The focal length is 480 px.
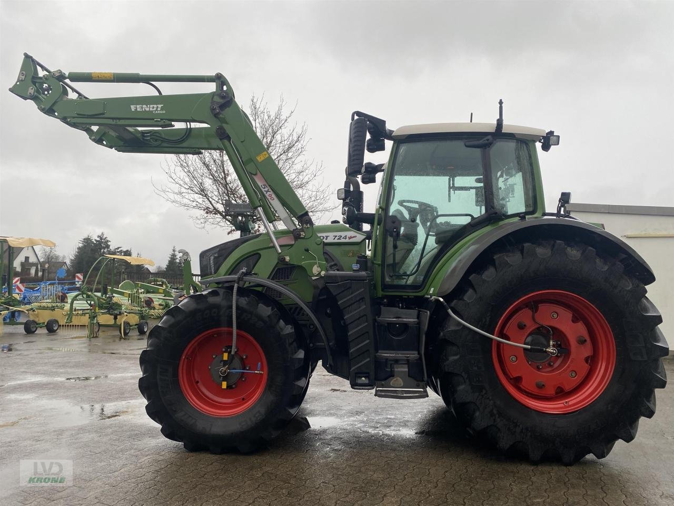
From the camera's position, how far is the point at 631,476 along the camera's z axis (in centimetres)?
317

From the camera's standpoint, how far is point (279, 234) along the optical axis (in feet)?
14.1

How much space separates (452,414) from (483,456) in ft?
3.88

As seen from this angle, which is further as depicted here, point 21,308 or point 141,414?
point 21,308

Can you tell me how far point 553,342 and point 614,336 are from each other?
410 millimetres

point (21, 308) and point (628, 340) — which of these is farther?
point (21, 308)

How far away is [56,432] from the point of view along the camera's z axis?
410 centimetres

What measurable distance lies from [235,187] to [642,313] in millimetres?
12318

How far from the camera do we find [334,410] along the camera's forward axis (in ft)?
16.1

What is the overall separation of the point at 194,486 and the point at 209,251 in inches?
88.0

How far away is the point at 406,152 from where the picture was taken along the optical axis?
411 centimetres

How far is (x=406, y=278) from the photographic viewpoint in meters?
4.06

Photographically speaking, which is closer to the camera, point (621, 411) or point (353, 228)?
point (621, 411)

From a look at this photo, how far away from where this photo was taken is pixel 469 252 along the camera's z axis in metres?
3.53

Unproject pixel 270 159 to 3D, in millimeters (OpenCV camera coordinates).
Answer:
(-594, -836, 4285)

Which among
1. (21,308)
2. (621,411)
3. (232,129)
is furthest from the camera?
(21,308)

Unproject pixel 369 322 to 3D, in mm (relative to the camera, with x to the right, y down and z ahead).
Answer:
(261, 552, 3773)

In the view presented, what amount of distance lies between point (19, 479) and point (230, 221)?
10.2 metres

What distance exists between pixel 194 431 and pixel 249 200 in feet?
6.35

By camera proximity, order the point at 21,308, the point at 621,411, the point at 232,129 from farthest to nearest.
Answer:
the point at 21,308, the point at 232,129, the point at 621,411

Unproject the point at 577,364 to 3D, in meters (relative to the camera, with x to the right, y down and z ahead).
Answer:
(1.77, 0.82, 3.50)

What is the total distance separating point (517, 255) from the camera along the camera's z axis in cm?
345

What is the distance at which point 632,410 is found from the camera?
130 inches
